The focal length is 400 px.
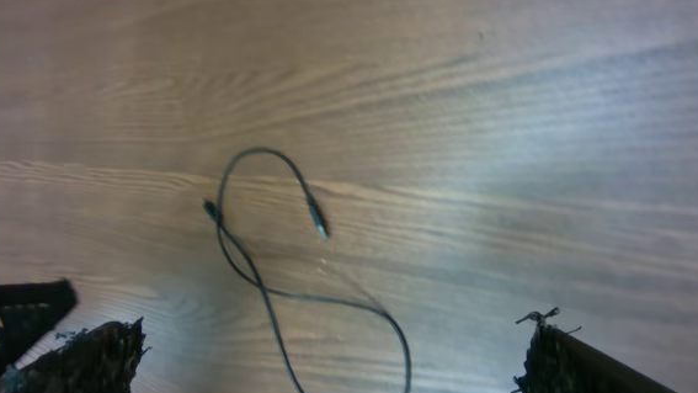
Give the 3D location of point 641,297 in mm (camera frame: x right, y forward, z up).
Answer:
(220, 305, -76)

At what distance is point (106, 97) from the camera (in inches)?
22.21

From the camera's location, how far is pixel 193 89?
490mm

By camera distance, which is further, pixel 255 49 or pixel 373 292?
pixel 255 49

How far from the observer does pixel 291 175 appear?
433mm

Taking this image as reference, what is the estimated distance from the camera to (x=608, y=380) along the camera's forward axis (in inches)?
2.79

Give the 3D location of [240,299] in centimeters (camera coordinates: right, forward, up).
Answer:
(-12.9, 46.9, -12.3)

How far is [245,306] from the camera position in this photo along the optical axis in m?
0.467

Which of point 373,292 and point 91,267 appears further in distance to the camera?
point 91,267

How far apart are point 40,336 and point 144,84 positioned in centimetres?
41.0

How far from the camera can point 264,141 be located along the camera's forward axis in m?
0.447

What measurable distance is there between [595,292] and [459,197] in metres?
0.128

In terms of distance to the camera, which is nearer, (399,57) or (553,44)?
(553,44)

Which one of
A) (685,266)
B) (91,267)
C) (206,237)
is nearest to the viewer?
(685,266)

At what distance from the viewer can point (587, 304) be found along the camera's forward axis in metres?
0.320

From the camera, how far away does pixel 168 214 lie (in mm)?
517

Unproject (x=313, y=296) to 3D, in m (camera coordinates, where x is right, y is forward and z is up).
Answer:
(-0.039, 0.426, -0.107)

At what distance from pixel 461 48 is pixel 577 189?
0.502 ft

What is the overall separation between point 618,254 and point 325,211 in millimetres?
256

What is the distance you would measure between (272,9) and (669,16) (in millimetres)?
355

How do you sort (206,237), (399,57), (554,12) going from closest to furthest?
(554,12)
(399,57)
(206,237)

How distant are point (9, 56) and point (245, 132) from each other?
1.802 ft

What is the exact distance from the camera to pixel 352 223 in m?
0.404
